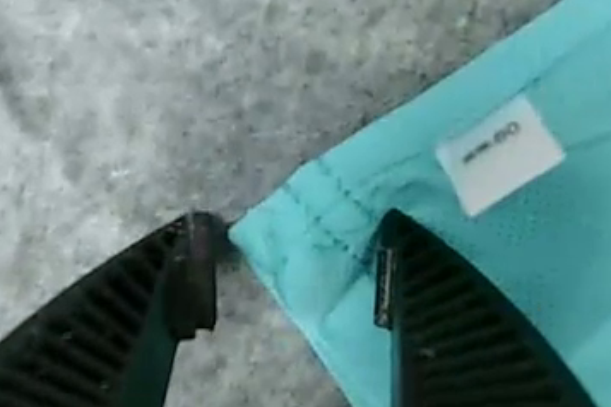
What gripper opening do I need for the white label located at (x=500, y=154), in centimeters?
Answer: 1.6 centimeters or so.
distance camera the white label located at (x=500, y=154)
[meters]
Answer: 0.122 meters from the camera.
